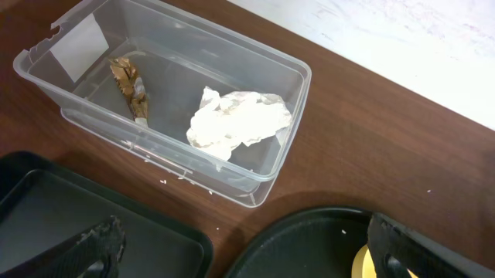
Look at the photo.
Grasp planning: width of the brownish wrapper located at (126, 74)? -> around 3 centimeters
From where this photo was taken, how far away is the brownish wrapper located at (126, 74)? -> around 39 centimeters
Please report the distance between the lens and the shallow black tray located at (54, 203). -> around 31 centimeters
